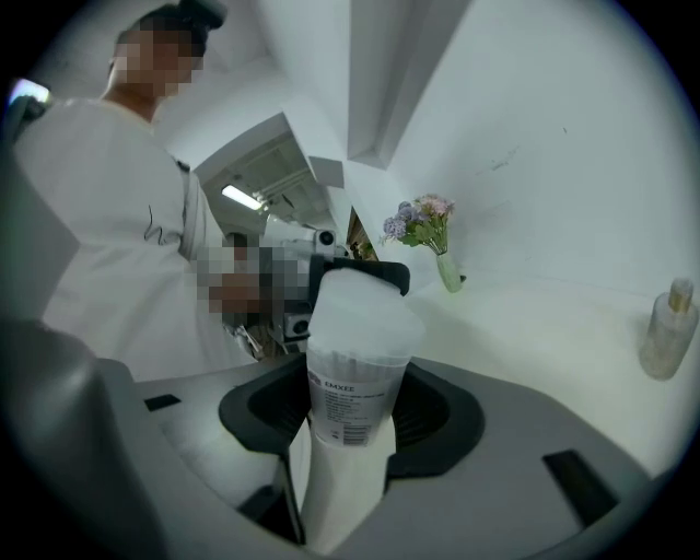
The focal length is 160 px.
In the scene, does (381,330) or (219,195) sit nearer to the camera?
(381,330)

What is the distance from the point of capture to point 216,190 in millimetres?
2427

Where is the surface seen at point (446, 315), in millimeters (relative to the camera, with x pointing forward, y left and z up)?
(393, -251, -101)

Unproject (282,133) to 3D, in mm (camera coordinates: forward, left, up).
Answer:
(1084, 576, 1213)

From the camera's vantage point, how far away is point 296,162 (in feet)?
9.692

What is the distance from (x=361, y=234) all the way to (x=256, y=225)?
349.7 cm

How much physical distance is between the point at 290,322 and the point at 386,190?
34.76 inches

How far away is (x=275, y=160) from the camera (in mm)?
2581

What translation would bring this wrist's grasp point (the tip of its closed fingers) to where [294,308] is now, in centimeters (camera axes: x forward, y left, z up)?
(6.7, 5.4, 1.8)

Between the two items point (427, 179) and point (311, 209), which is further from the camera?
point (311, 209)

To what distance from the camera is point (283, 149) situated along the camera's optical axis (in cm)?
240.8

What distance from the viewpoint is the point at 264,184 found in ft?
10.189

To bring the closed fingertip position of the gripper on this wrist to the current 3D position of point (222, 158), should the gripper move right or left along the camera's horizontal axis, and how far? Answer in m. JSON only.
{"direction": "left", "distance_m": 1.028}

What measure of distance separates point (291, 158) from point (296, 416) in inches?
149.30

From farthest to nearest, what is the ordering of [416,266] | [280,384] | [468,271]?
[416,266] > [468,271] > [280,384]

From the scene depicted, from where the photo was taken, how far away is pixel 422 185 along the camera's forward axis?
595 mm

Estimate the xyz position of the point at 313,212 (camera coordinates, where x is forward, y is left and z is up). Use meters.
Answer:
(5.495, 1.308, 2.251)

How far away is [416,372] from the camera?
68mm

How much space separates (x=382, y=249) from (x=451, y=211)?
0.590 metres

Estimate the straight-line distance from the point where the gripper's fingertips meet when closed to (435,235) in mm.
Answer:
443

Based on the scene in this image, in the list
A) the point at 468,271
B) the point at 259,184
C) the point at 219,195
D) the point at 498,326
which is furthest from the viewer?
the point at 259,184

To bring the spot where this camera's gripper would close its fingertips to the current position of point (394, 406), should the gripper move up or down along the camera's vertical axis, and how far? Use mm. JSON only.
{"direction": "down", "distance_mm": 21}

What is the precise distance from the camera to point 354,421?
6.9 centimetres

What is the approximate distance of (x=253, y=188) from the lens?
9.931 ft

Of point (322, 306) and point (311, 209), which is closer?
point (322, 306)

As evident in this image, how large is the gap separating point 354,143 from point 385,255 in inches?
24.83

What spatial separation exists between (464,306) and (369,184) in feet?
2.510
